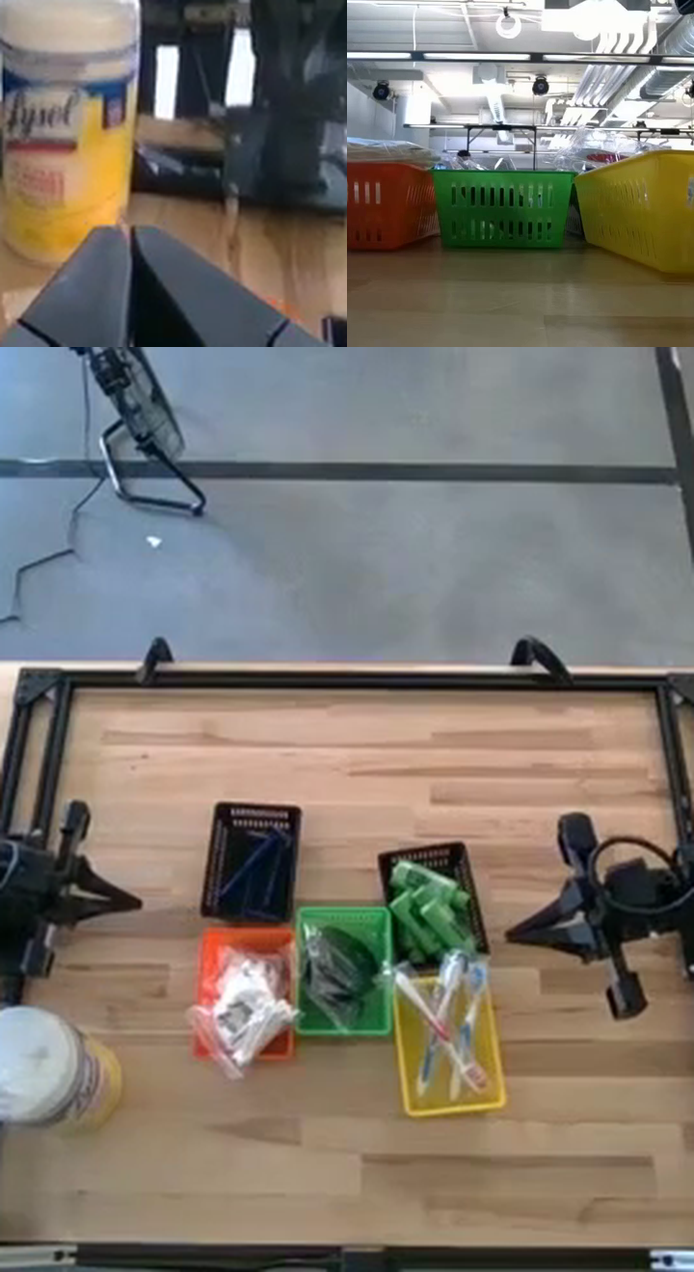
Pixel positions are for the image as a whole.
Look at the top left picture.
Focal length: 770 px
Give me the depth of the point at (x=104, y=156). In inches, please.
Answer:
Around 23.0in.
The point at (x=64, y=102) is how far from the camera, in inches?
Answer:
Around 21.6in.
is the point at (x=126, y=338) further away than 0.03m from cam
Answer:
Yes.
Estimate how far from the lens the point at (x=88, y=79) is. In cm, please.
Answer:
Around 54.5cm.
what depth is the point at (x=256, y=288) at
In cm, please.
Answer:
Around 62.3cm.
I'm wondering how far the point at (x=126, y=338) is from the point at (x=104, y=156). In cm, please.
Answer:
Around 51.3cm.
